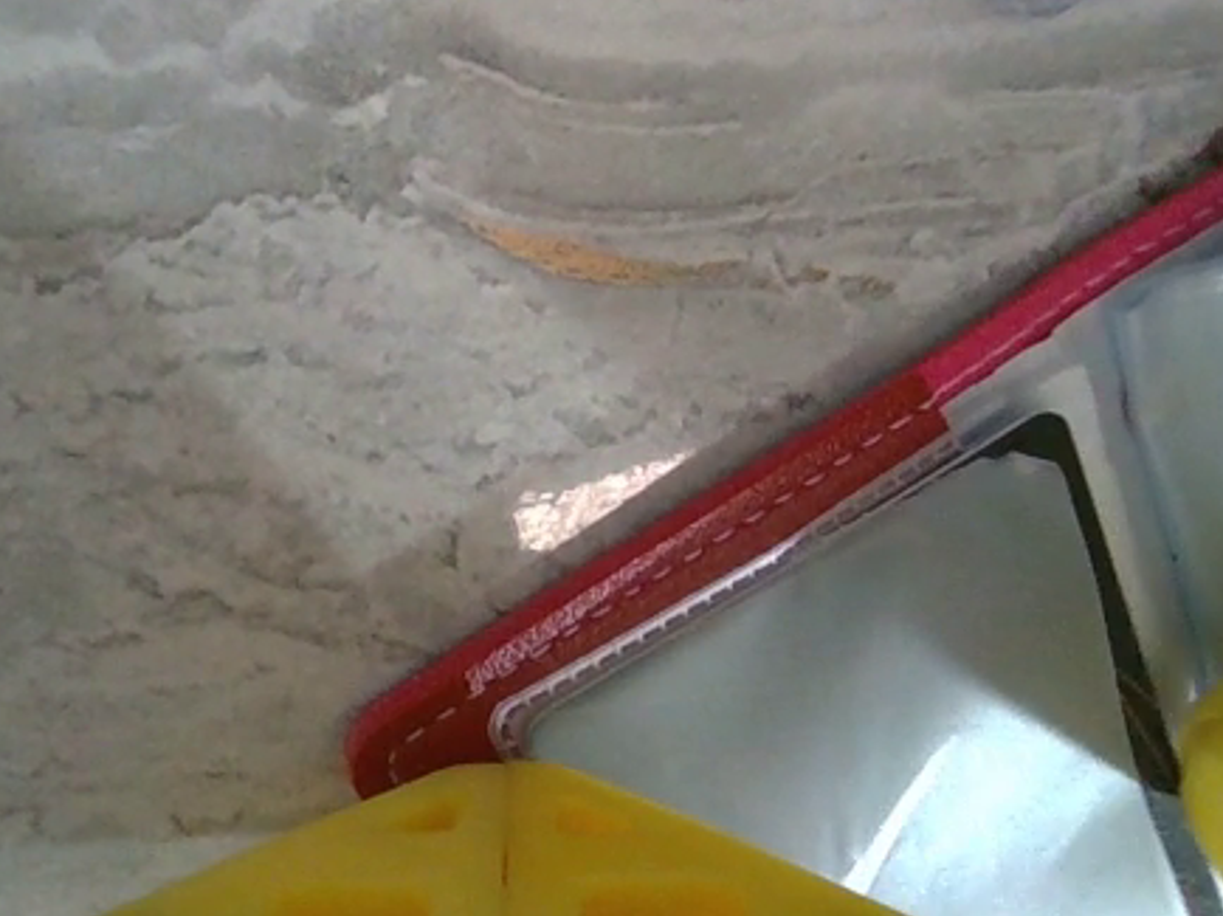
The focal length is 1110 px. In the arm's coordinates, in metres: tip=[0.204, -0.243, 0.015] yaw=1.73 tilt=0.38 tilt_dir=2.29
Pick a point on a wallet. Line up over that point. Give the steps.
Wallet: at (914, 655)
Spot straight below the gripper: (491, 806)
Error right in the image ~ 0.042 m
Error up in the image ~ 0.007 m
Image right, in the arm's axes = (cos(yaw), sin(yaw)) = (cos(1.73), sin(1.73)) = (-0.159, 0.987)
Image up, in the arm's axes = (-sin(yaw), cos(yaw)) = (-0.987, -0.159)
Move = error right * image right + error up * image up = 0.042 * (-0.159, 0.987) + 0.007 * (-0.987, -0.159) = (-0.014, 0.040) m
Target = tip + move = (0.204, -0.243) + (-0.014, 0.040) = (0.190, -0.203) m
Length of the move = sqrt((-0.014)**2 + 0.040**2) = 0.042 m
Lined up to begin with (within 0.02 m)? 0.042 >= 0.02, so no
